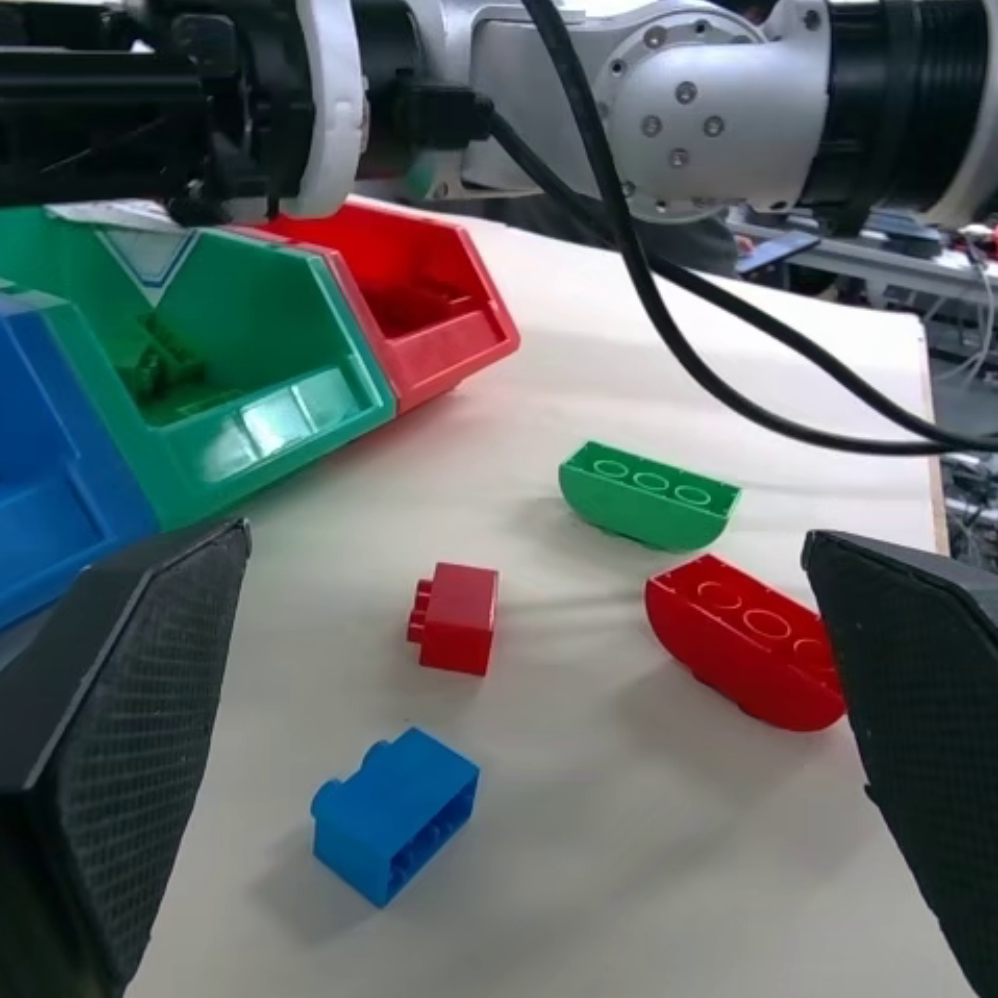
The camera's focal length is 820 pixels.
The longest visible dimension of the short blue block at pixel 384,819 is 3.4 cm.
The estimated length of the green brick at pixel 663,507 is 6.2 cm.
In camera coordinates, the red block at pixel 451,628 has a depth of 22.2 cm.
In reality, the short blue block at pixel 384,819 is 2.3 cm wide.
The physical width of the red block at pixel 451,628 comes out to 2.4 cm.
